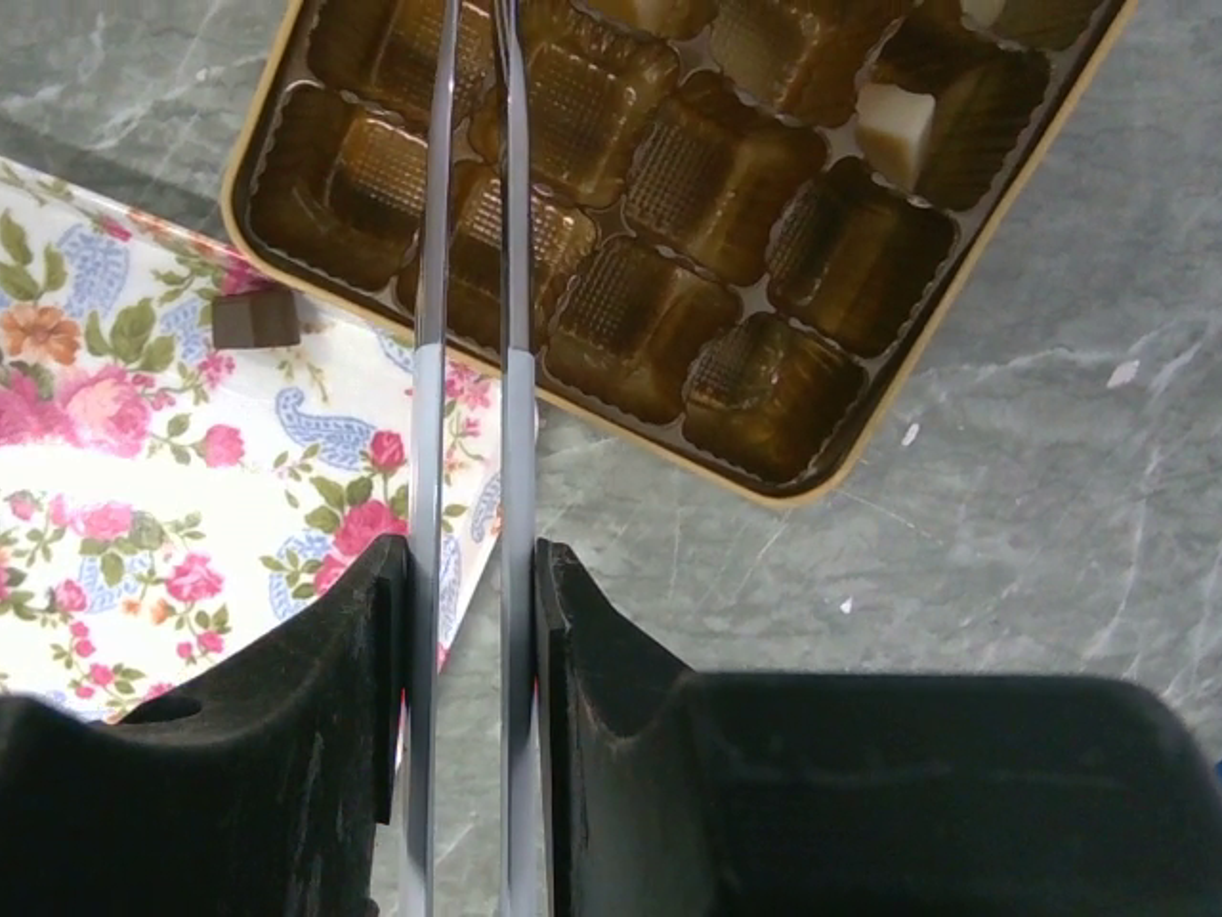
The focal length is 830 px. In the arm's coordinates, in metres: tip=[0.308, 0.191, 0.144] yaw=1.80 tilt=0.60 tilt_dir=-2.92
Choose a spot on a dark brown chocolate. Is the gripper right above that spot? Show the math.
Dark brown chocolate: at (251, 316)
Where the gripper would land: (492, 407)
Offset right in the image ≈ -0.070 m
Offset up in the image ≈ 0.033 m
Image right, in the arm's axes = (cos(yaw), sin(yaw)) = (cos(1.80), sin(1.80)) = (-0.227, 0.974)
Image up, in the arm's axes = (-sin(yaw), cos(yaw)) = (-0.974, -0.227)
Move = offset right * image right + offset up * image up = -0.070 * (-0.227, 0.974) + 0.033 * (-0.974, -0.227) = (-0.016, -0.076) m
Target = tip + move = (0.308, 0.191) + (-0.016, -0.076) = (0.292, 0.115) m
Distance to move = sqrt((-0.016)^2 + (-0.076)^2) = 0.078 m
Lined up (within 0.02 m)? 0.078 >= 0.02, so no
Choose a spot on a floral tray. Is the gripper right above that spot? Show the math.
Floral tray: at (111, 488)
Where the gripper would land: (492, 407)
Offset right in the image ≈ -0.128 m
Offset up in the image ≈ -0.027 m
Image right, in the arm's axes = (cos(yaw), sin(yaw)) = (cos(1.80), sin(1.80)) = (-0.227, 0.974)
Image up, in the arm's axes = (-sin(yaw), cos(yaw)) = (-0.974, -0.227)
Move = offset right * image right + offset up * image up = -0.128 * (-0.227, 0.974) + (-0.027) * (-0.974, -0.227) = (0.055, -0.119) m
Target = tip + move = (0.308, 0.191) + (0.055, -0.119) = (0.363, 0.072) m
Distance to move = sqrt(0.055^2 + (-0.119)^2) = 0.131 m
Lined up (within 0.02 m)? 0.131 >= 0.02, so no
